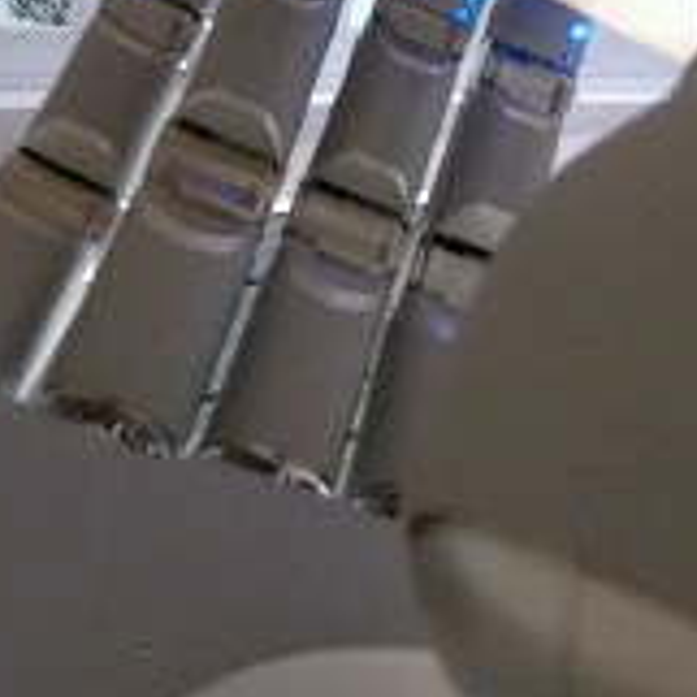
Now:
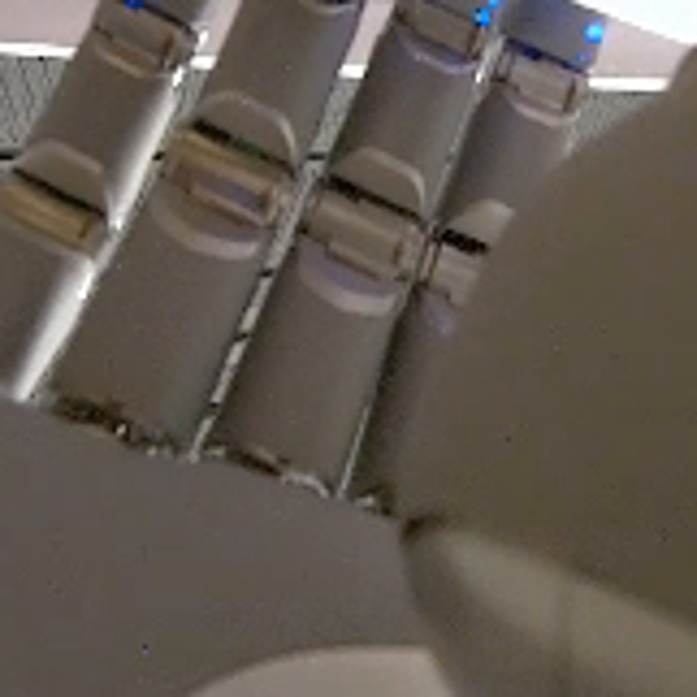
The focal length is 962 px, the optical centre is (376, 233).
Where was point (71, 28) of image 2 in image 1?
out of view
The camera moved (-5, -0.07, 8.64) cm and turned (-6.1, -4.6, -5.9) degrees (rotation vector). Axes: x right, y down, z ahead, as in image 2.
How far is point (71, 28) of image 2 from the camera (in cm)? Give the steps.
Match in image 1: out of view, so can't triangulate
Depth by eye: about 77.3 cm
